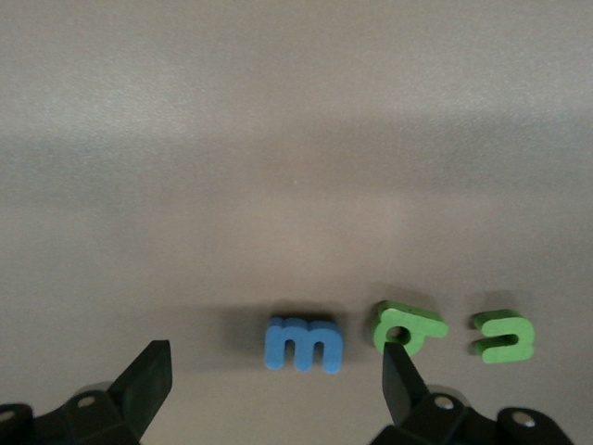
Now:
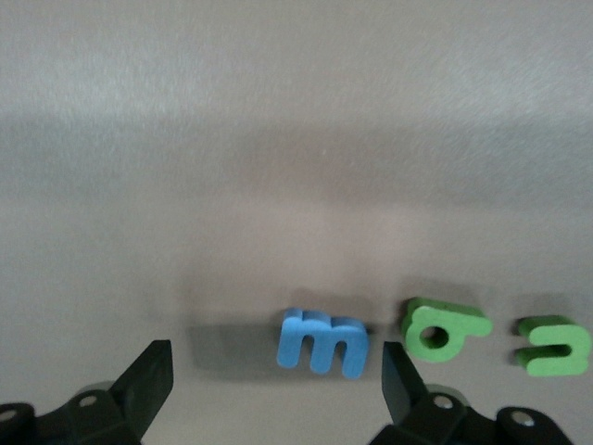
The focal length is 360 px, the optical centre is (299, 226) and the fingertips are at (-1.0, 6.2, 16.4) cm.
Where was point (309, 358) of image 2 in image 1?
[292, 359]
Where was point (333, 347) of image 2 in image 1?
[312, 347]
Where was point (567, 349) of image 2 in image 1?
[515, 338]
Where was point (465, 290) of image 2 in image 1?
[425, 293]
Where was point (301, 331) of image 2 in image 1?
[282, 337]
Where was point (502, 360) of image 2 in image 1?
[462, 351]
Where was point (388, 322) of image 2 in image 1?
[359, 322]
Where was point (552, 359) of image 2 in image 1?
[503, 347]
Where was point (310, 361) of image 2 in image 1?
[294, 361]
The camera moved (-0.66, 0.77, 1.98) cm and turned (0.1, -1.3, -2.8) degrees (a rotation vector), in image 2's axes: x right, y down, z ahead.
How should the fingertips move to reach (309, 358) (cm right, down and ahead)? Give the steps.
In image 1: (292, 359)
Lens distortion: small
Corrected for the turn = (292, 359) rotated by (-0.1, 1.3, 2.8) degrees = (294, 359)
Parallax in x = 294 - 309 = -15 px
Pixels from centre = 294 - 299 = -5 px
Depth = (focal length · move right - pixels from centre · move ahead) / parallax = (360 · (-0.66) - (-5) · 1.98) / (-15) = (-237.6 - (-9.9)) / (-15) = -227.7 / (-15) = 15.2 cm
Right of the camera = (x - centre x) · depth / focal length = (309 - 299) · 15.2 / 360 = 0.4 cm
Down from the camera = (y - centre y) · depth / focal length = (358 - 226) · 15.2 / 360 = 5.6 cm
Offset = (right, down, depth) - fingertips = (0.4, 5.6, 15.2) - (-1.0, 6.2, 16.4) = (1.4, -0.6, -1.2) cm
Between the fingers? yes
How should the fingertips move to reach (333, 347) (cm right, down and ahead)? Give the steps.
In image 1: (312, 347)
Lens distortion: small
Corrected for the turn = (312, 347) rotated by (-0.1, 1.3, 2.8) degrees = (314, 348)
Parallax in x = 314 - 333 = -19 px
Pixels from centre = 314 - 299 = 15 px
Depth = (focal length · move right - pixels from centre · move ahead) / parallax = (360 · (-0.66) - 15 · 1.98) / (-19) = (-237.6 - 29.7) / (-19) = -267.3 / (-19) = 14.1 cm
Right of the camera = (x - centre x) · depth / focal length = (333 - 299) · 14.1 / 360 = 1.3 cm
Down from the camera = (y - centre y) · depth / focal length = (347 - 226) · 14.1 / 360 = 4.7 cm
Offset = (right, down, depth) - fingertips = (1.3, 4.7, 14.1) - (-1.0, 6.2, 16.4) = (2.3, -1.5, -2.3) cm
Between the fingers? maybe
